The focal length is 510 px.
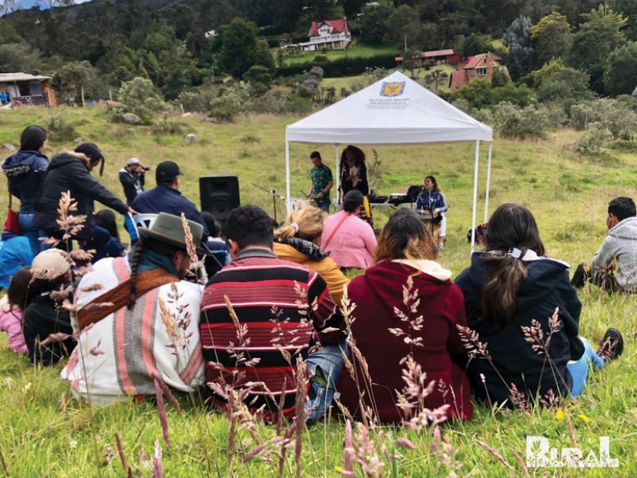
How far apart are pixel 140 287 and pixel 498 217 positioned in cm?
176

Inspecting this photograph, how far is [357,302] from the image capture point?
7.68 ft

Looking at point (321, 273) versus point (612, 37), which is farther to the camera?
point (612, 37)

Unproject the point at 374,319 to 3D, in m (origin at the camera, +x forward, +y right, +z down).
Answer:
(2.30, 0.26, 0.36)

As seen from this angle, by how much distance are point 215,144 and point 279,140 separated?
2439 mm

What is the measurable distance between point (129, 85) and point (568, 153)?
21132mm

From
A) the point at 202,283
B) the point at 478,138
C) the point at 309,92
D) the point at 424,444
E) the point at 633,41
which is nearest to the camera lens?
the point at 424,444

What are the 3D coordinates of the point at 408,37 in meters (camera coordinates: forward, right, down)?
(71.81, 12.70, -28.62)

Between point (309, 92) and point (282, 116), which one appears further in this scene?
point (309, 92)

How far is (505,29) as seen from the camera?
73.1m

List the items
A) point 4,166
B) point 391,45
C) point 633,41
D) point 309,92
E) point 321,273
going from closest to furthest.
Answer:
1. point 321,273
2. point 4,166
3. point 309,92
4. point 633,41
5. point 391,45

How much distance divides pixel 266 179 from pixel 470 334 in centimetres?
1134

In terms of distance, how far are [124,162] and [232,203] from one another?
8.01 m

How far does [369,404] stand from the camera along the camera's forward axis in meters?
2.31

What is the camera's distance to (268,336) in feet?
7.23

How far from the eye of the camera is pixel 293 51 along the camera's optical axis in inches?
2741

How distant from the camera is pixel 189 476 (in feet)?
5.61

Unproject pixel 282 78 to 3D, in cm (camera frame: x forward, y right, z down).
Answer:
(5225, -374, -1655)

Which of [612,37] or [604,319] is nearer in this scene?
[604,319]

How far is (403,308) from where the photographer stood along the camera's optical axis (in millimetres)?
2270

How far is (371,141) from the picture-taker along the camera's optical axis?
23.5 feet

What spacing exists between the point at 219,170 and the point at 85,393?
40.5ft

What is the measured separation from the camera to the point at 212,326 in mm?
2301
